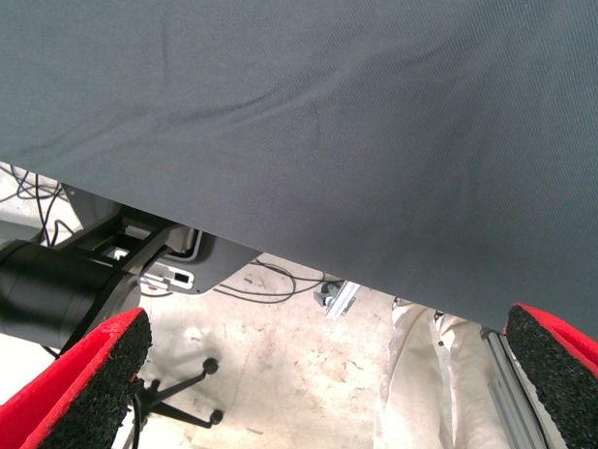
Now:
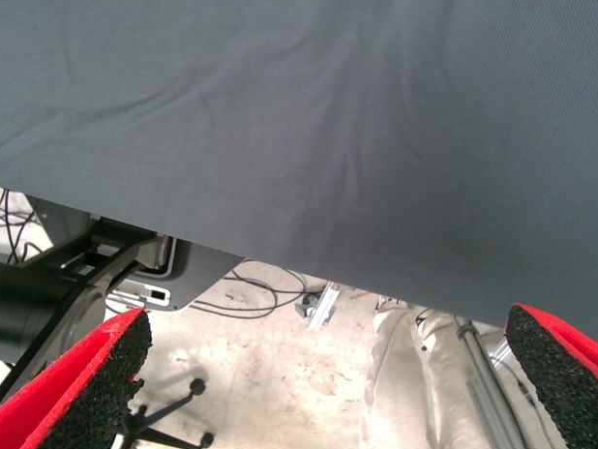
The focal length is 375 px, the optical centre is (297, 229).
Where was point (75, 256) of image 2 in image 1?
[106, 239]
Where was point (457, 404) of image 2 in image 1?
[473, 403]
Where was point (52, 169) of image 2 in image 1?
[133, 172]
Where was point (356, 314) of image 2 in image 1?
[374, 305]
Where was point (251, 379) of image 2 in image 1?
[263, 362]
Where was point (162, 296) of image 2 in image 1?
[185, 279]
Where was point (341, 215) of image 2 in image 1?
[442, 238]
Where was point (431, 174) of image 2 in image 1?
[552, 201]
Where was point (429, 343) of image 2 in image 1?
[447, 339]
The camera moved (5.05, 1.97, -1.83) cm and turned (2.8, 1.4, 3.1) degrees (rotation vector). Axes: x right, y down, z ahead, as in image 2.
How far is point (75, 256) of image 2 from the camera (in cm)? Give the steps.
Match in image 1: (106, 239)
Lens distortion: small
Corrected for the turn = (106, 239) rotated by (-2.8, -1.4, -3.1) degrees = (95, 268)
Parallax in x = 95 - 75 = 20 px
Pixels from centre = 95 - 297 = -202 px
Depth = (focal length * move right - pixels from centre * move ahead) / parallax = (375 * 5.05 - (-202) * (-1.83)) / 20 = (1893.75 - 369.66) / 20 = 1524.09 / 20 = 76.2 cm
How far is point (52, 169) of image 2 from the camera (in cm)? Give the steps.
Match in image 1: (133, 172)
Lens distortion: small
Corrected for the turn = (133, 172) rotated by (-2.8, -1.4, -3.1) degrees = (121, 199)
Parallax in x = 121 - 52 = 69 px
Pixels from centre = 121 - 297 = -176 px
Depth = (focal length * move right - pixels from centre * move ahead) / parallax = (375 * 5.05 - (-176) * (-1.83)) / 69 = (1893.75 - 322.08) / 69 = 1571.67 / 69 = 22.8 cm
